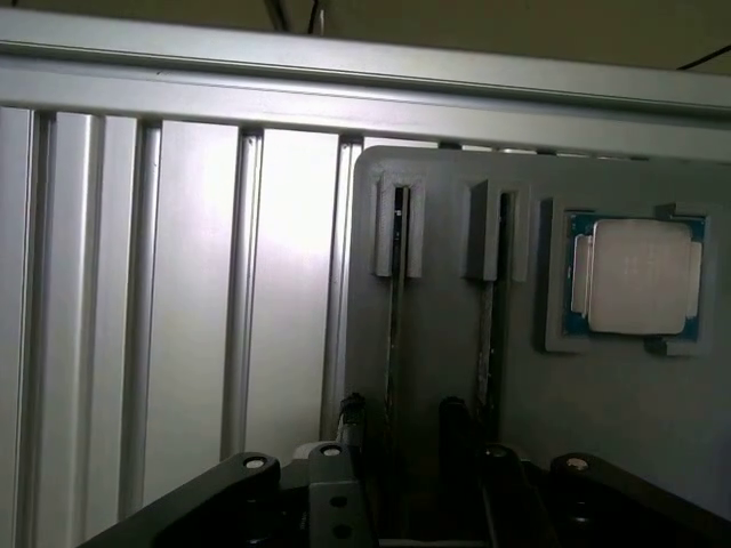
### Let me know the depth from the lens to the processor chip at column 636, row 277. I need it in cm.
around 16.2 cm

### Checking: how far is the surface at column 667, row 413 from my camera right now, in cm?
around 17.8 cm

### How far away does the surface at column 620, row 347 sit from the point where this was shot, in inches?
around 6.9 in

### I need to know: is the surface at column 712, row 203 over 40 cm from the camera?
no

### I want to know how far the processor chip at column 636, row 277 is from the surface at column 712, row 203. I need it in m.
around 0.043 m

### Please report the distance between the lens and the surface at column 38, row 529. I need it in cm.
around 17.8 cm

